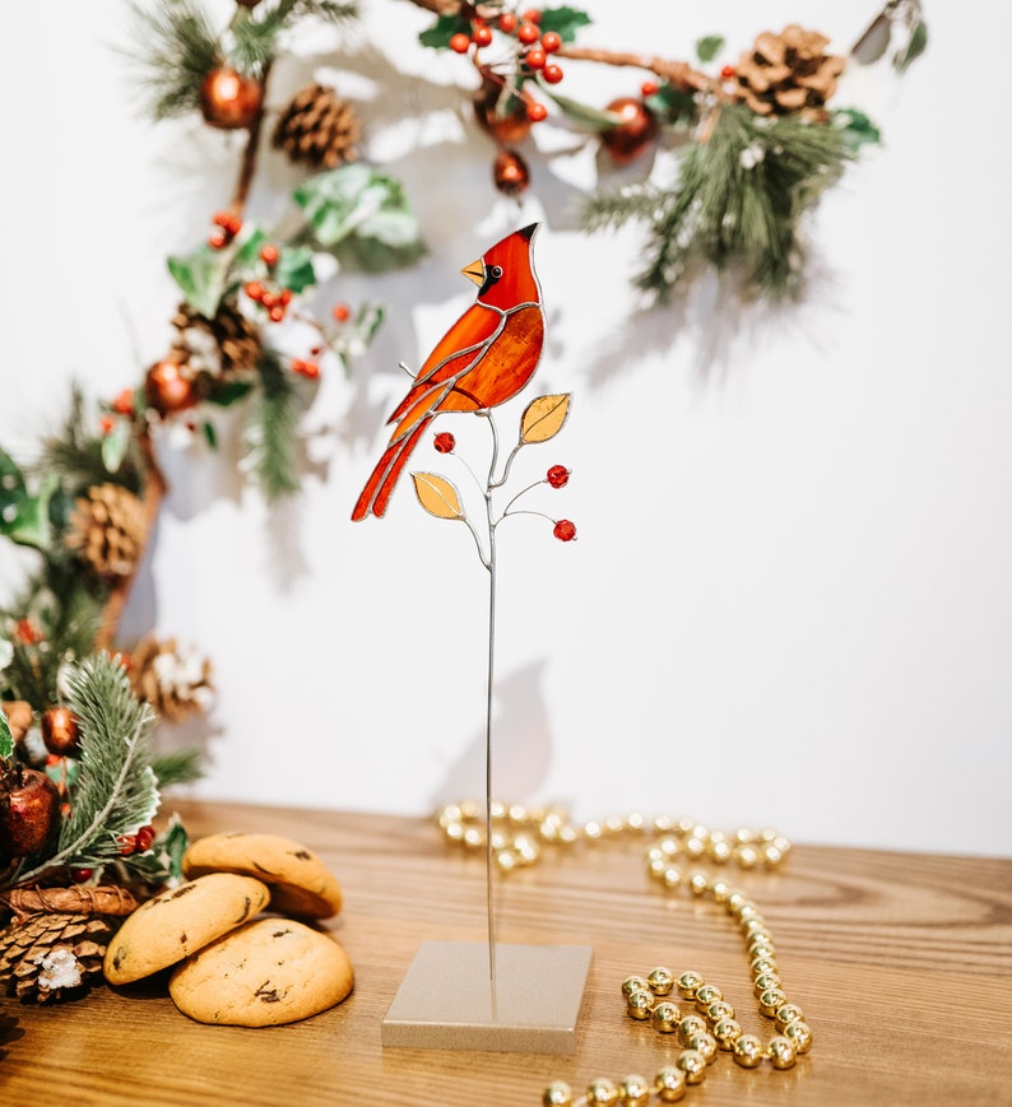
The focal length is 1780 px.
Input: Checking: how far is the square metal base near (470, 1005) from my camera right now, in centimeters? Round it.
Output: 78 cm.
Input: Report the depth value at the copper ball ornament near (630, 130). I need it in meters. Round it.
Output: The copper ball ornament near (630, 130) sits about 0.94 m away.
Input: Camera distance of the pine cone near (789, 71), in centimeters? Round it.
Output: Looks like 90 cm.
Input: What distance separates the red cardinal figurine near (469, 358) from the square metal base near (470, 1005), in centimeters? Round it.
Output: Approximately 29 cm.
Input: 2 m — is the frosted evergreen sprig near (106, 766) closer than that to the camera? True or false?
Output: True
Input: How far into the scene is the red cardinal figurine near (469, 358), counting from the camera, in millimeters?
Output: The depth is 792 mm.
